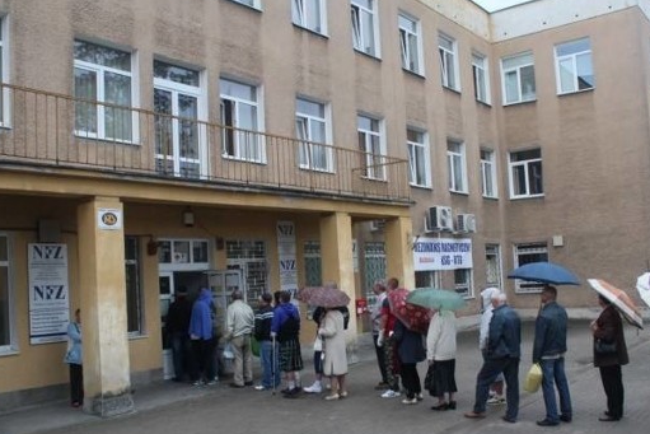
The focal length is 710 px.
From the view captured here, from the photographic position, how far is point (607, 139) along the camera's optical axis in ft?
76.3

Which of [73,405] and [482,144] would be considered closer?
[73,405]

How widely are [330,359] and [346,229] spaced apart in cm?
454

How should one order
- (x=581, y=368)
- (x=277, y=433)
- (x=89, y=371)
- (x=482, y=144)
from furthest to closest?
1. (x=482, y=144)
2. (x=581, y=368)
3. (x=89, y=371)
4. (x=277, y=433)

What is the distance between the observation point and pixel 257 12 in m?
15.1

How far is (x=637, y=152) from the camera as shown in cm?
2263

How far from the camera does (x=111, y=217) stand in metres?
10.7

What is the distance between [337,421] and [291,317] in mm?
2546

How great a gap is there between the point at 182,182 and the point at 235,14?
15.5ft

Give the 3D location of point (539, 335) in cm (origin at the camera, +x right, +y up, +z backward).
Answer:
(260, -143, -851)

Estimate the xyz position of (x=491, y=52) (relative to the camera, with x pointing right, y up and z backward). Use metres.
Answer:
(5.95, 5.85, -25.43)

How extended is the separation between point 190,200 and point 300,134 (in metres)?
4.93

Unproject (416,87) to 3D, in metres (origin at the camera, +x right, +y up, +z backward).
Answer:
(2.62, 3.71, -20.45)

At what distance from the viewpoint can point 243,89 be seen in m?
14.9

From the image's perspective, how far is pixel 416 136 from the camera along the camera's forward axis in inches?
815

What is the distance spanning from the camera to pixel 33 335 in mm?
11423

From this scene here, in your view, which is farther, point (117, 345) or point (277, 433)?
point (117, 345)

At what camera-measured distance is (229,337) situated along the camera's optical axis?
12383mm

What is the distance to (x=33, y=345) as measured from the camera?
37.4ft

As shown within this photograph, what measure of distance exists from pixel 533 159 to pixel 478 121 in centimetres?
259

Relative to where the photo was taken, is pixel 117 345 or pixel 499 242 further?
pixel 499 242

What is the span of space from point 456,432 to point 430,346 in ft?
4.47

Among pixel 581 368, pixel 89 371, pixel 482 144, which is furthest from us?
pixel 482 144
